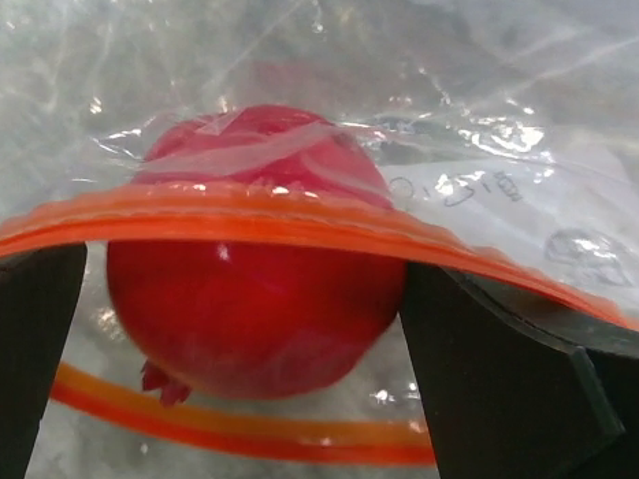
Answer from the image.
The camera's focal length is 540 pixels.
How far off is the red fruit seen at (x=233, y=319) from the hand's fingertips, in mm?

36 mm

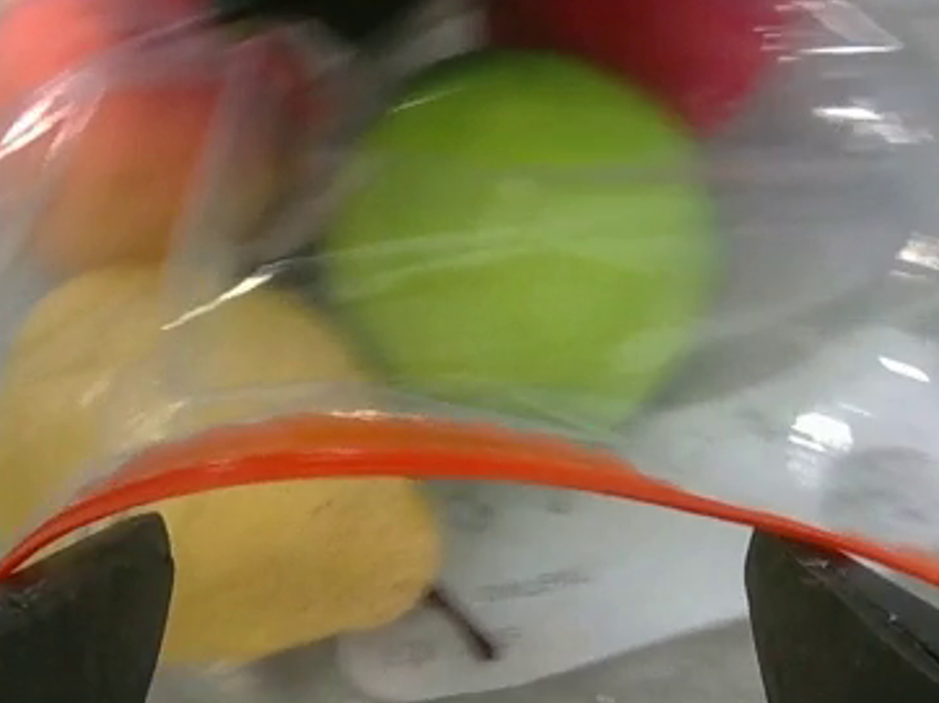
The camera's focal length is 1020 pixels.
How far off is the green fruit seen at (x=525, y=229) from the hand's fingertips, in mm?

81 mm

